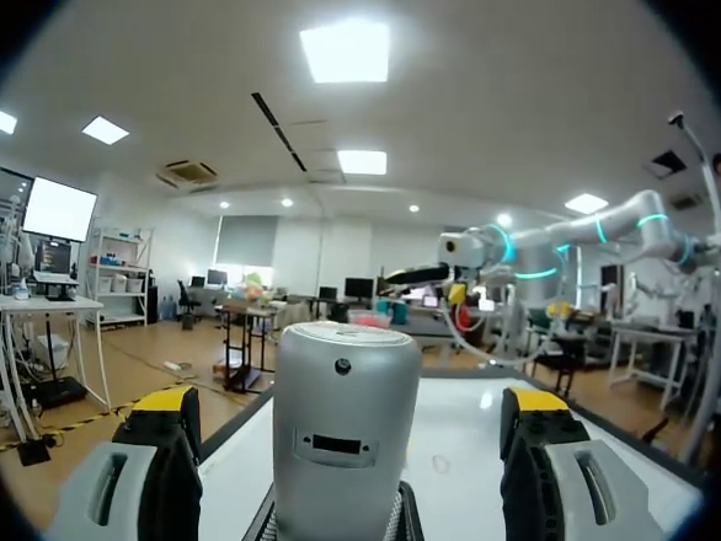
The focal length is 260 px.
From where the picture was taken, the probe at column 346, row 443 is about 0.06 m away.
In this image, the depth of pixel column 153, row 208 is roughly 3.75 m.
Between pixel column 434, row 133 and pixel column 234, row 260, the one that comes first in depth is pixel column 434, row 133.
